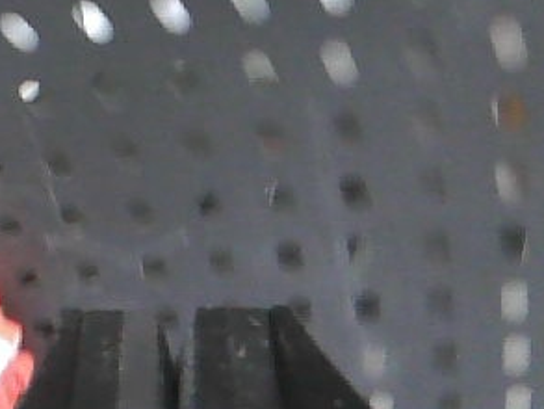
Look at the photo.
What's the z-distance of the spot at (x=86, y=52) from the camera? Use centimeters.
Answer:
18.7 centimeters.
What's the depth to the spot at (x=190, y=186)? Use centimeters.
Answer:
20.4 centimeters.
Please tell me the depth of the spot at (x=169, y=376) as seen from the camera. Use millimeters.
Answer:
102 millimeters.
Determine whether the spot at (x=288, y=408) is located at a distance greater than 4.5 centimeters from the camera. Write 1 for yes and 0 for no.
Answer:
1
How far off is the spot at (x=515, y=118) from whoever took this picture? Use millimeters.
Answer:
192 millimeters.
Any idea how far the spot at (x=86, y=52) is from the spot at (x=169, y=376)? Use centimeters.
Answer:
10.2 centimeters.
